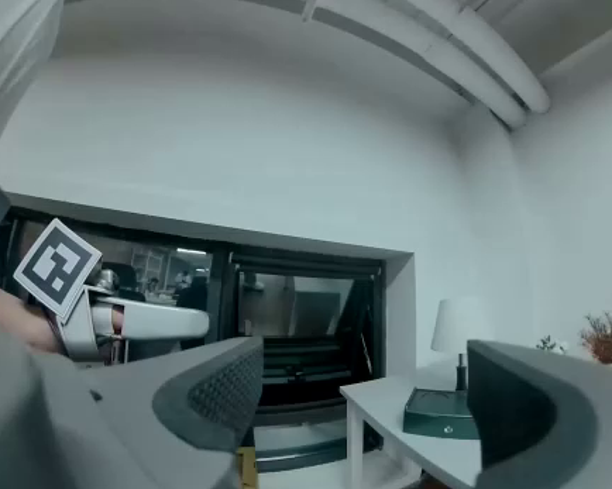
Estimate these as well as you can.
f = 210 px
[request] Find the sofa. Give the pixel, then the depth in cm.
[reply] Not visible
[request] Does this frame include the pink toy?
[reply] Nope
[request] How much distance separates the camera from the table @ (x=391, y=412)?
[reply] ~51.2 cm
